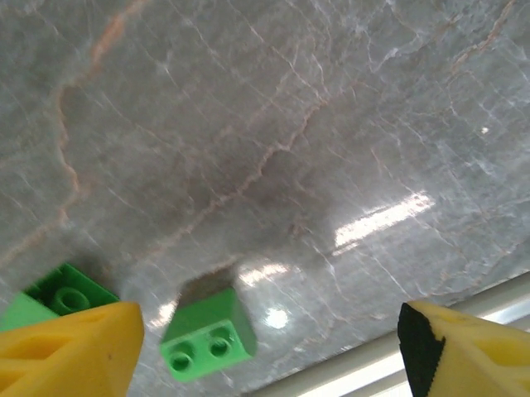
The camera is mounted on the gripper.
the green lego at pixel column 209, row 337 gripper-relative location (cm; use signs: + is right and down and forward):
-2.2, 3.1, 2.1
